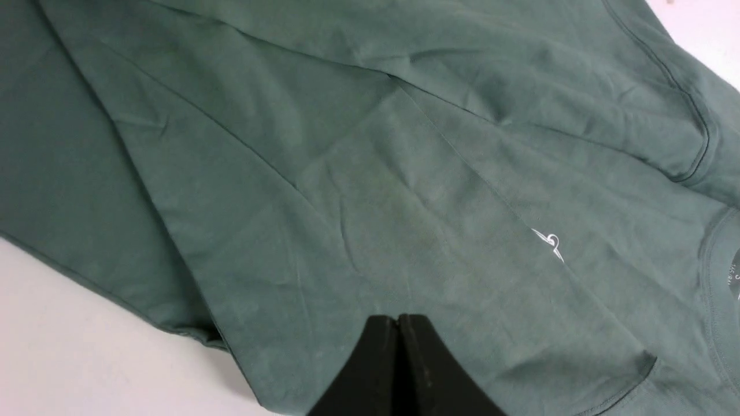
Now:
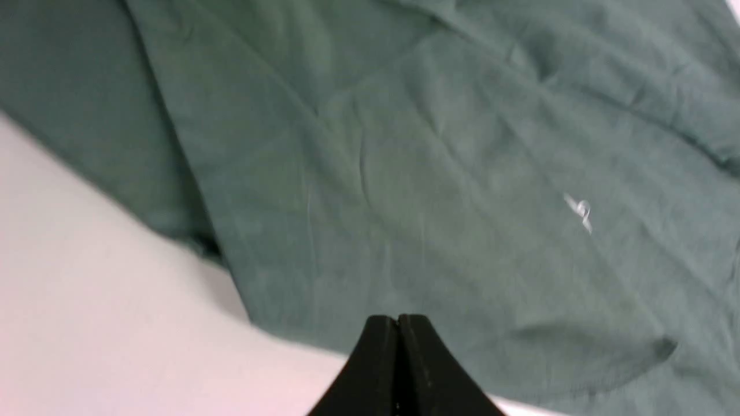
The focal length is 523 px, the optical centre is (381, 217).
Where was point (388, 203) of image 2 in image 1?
[373, 261]
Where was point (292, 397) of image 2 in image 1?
out of view
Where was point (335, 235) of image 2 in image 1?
[327, 300]
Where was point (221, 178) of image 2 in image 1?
[213, 263]
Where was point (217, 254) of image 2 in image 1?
[220, 341]
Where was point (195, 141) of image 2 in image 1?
[183, 231]
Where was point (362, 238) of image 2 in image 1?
[353, 299]
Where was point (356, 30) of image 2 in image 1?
[322, 101]
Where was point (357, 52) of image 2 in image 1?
[325, 121]
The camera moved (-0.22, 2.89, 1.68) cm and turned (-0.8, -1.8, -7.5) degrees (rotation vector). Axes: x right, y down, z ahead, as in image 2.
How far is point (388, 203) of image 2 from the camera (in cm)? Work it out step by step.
In image 1: (373, 261)
Lens distortion: small
Without the rotation = (373, 261) rotated by (0.8, 1.8, 7.5) degrees = (384, 253)
Parallax in y = 253 - 203 = 50 px
Pixels from centre = 253 - 217 = 36 px
Depth = (focal length * move down - pixels from centre * move ahead) / parallax = (523 * 2.89 - 36 * 1.68) / 50 = (1511.47 - 60.48) / 50 = 1450.99 / 50 = 29.0 cm
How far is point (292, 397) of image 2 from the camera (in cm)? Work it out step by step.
In image 1: out of view, so can't triangulate
Estimated depth ≈ 25.4 cm
